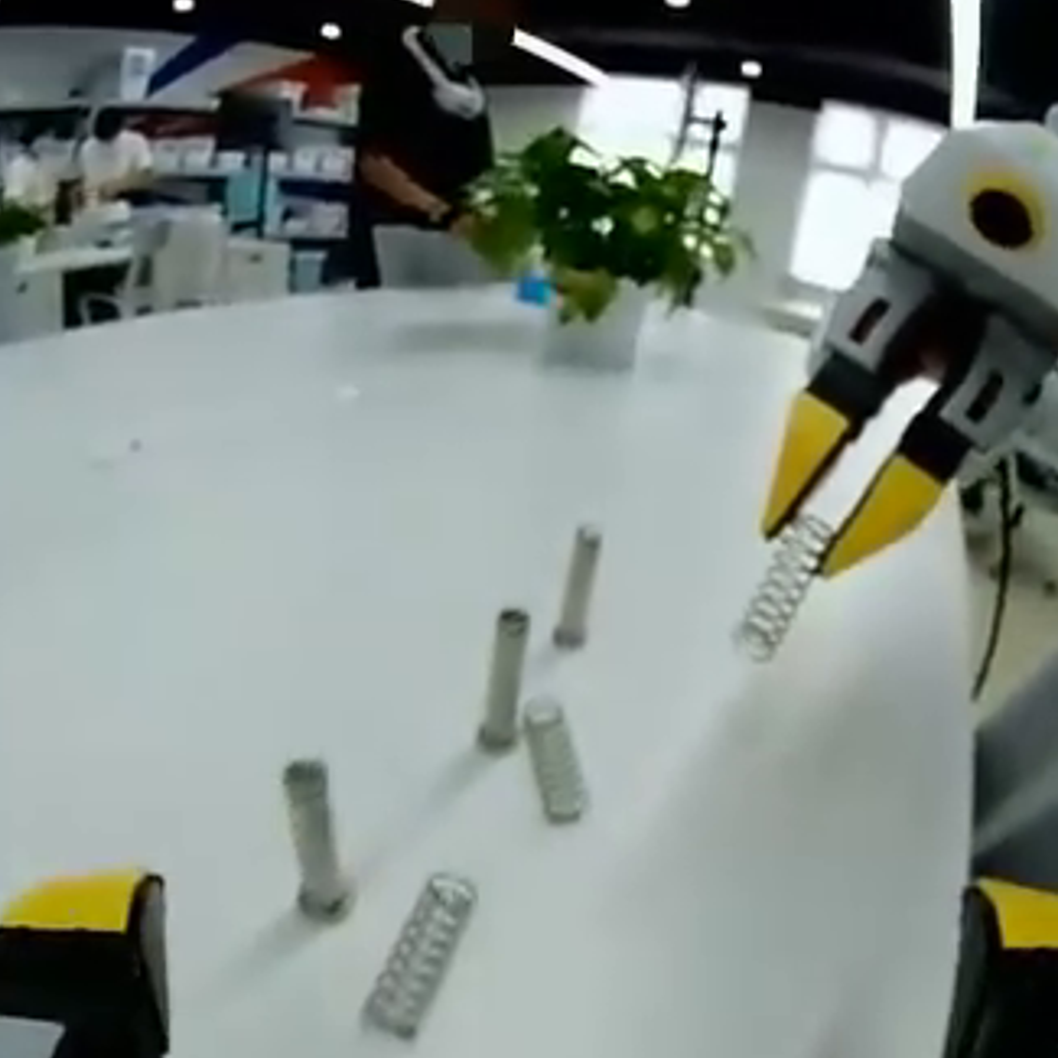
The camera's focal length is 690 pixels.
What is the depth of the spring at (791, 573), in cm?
21.6
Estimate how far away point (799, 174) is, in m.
4.115
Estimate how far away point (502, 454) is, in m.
0.544
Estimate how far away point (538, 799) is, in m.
0.237
